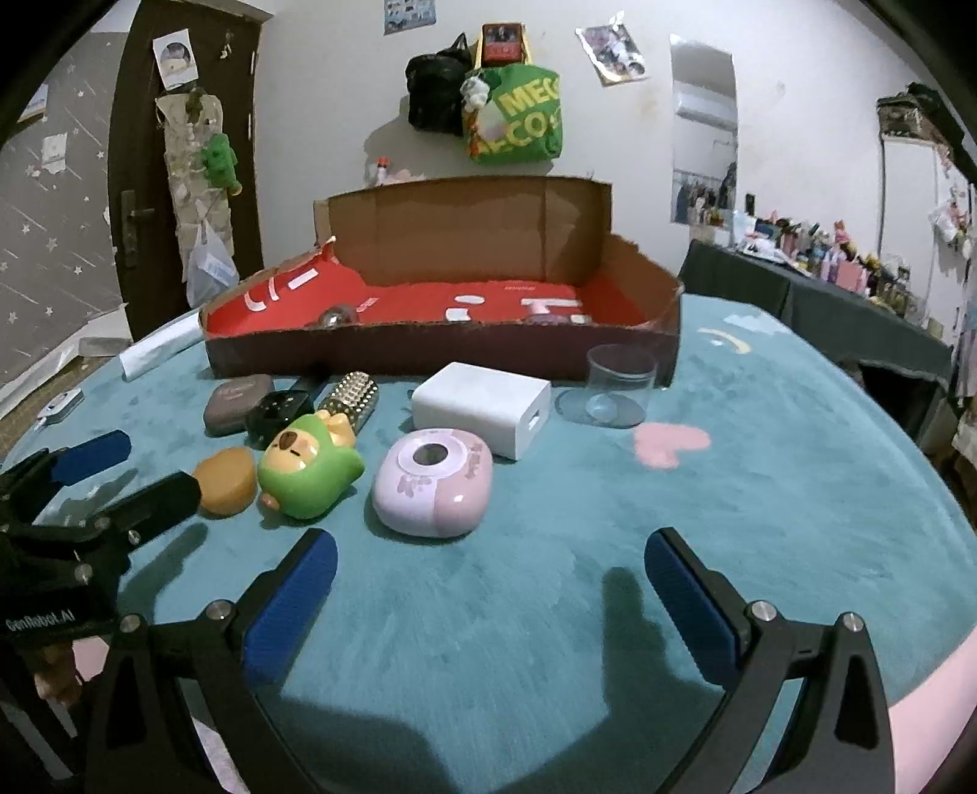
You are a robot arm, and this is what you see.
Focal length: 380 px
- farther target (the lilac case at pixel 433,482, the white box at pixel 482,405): white box
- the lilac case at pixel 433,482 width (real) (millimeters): 43
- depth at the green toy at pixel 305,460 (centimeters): 13
